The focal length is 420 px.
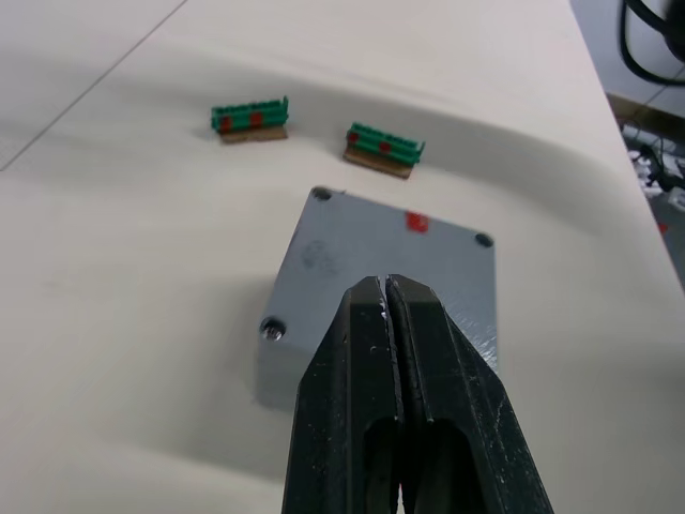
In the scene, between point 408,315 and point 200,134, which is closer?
point 408,315

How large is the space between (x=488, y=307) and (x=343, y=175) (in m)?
0.129

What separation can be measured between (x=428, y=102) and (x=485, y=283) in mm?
192

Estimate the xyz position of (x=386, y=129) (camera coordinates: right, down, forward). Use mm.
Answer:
(29, -81, 270)

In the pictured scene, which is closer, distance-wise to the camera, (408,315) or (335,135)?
(408,315)

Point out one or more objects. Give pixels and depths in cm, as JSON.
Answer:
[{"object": "lid", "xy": [398, 262], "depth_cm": 13.9}]

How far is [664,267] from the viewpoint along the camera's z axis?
0.238 metres

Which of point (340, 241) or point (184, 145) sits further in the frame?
point (184, 145)

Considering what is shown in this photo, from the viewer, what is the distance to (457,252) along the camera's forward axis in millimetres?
148

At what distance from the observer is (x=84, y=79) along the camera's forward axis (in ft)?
0.800

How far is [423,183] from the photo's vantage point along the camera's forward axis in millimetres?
246

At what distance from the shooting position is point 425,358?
6.2 cm

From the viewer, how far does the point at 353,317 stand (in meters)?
0.073

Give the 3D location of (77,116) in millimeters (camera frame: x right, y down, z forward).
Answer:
(-142, -75, 225)

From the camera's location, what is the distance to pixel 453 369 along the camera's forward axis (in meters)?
0.062

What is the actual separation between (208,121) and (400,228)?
5.97 inches

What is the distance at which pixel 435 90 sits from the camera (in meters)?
0.303
